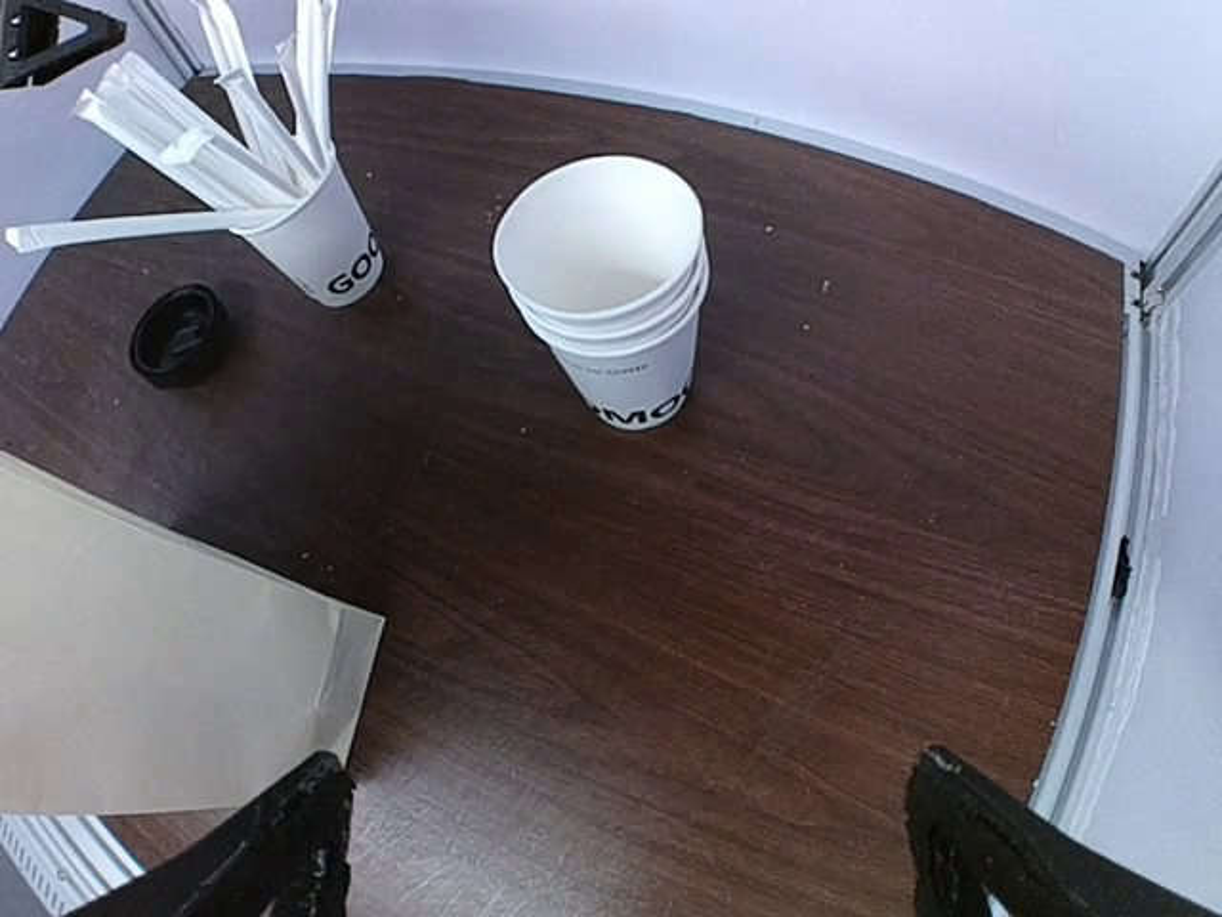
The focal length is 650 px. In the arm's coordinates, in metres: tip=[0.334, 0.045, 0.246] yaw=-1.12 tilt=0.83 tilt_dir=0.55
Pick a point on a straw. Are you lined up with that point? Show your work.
Straw: at (167, 224)
Going straight down, the gripper lands at: (686, 744)
Error right in the image ≈ -0.278 m
Error up in the image ≈ 0.262 m
Image right, in the arm's axes = (cos(yaw), sin(yaw)) = (cos(-1.12), sin(-1.12)) = (0.436, -0.900)
Image up, in the arm's axes = (-sin(yaw), cos(yaw)) = (0.900, 0.436)
Move = error right · image right + error up · image up = -0.278 · (0.436, -0.900) + 0.262 · (0.900, 0.436) = (0.115, 0.364) m
Target = tip + move = (0.334, 0.045) + (0.115, 0.364) = (0.449, 0.409) m
Length of the move = √(0.115² + 0.364²) = 0.382 m
Lined up (within 0.02 m)? 0.382 ≥ 0.02, so no
